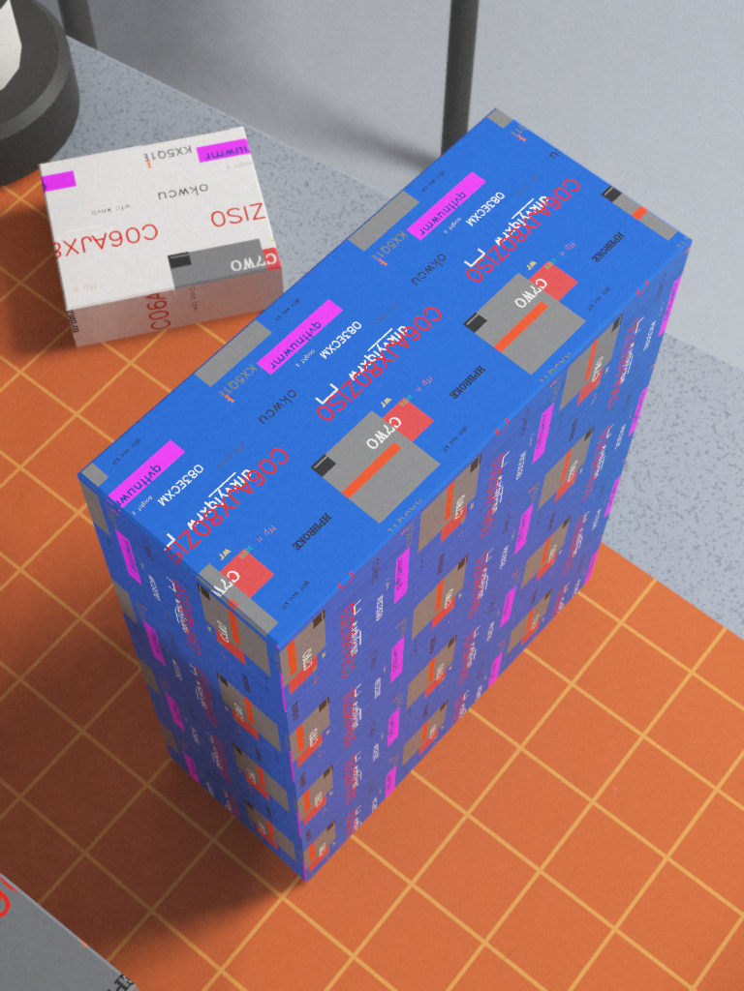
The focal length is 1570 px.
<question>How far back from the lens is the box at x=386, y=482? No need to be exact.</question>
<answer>~372 mm.</answer>
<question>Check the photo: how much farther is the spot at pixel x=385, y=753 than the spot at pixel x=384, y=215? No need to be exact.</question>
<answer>~95 mm.</answer>
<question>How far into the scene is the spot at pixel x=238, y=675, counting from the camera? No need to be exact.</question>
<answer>~398 mm.</answer>
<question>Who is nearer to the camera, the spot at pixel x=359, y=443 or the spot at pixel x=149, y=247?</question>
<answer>The spot at pixel x=359, y=443.</answer>
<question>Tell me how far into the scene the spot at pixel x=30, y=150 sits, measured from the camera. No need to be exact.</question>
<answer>~667 mm.</answer>
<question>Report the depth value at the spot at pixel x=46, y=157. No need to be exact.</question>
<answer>~678 mm.</answer>
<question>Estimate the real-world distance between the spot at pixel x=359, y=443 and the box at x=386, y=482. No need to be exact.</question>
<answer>~12 mm.</answer>
